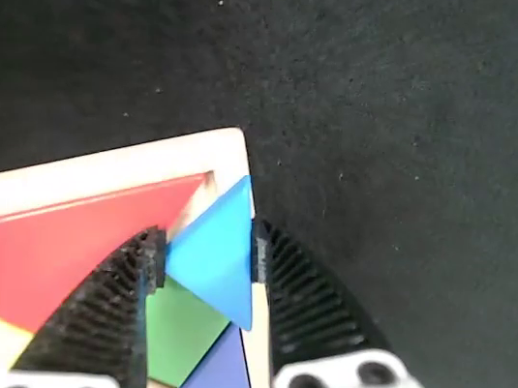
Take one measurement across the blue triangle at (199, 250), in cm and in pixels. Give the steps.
True span ≈ 2.5 cm
Edges: (167, 250), (252, 252)
Span in pixels = √((252 − 167)² + (252 − 250)²) = 85 px
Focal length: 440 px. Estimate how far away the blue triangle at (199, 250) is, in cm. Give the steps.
Distance = focal length × true span / span in pixels = 440 × 2.5 / 85 = 12.9 cm
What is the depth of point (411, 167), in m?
0.160
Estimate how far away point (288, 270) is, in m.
0.108
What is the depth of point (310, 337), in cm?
8.7
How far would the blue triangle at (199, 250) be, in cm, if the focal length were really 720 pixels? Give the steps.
Distance = focal length × true span / span in pixels = 720 × 2.5 / 85 = 21.2 cm
